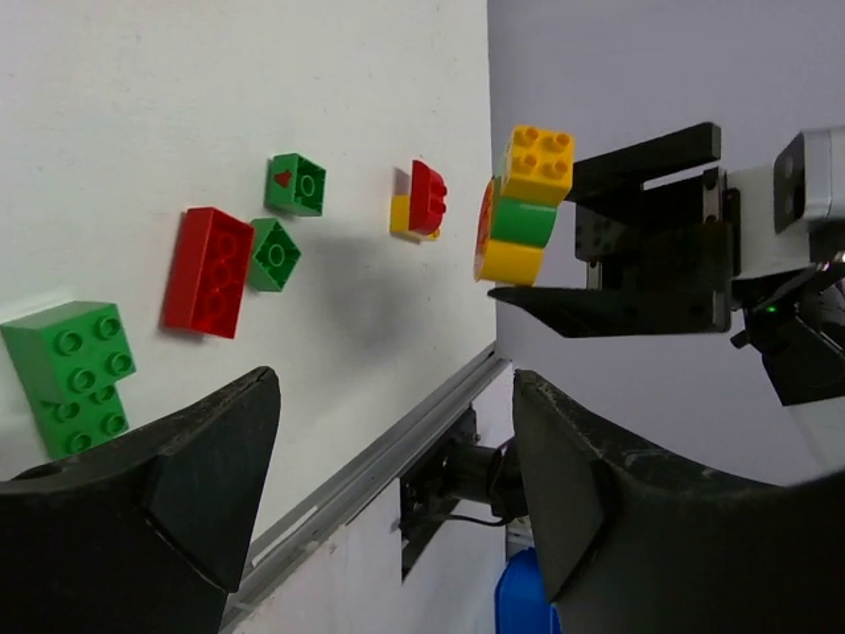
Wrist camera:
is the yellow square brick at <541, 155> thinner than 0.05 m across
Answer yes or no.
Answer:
yes
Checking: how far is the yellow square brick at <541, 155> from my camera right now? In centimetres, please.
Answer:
25.8 cm, roughly.
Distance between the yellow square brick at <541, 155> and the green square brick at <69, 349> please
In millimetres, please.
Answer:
226 mm
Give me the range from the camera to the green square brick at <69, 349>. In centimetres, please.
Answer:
It's roughly 19.7 cm from the lens.
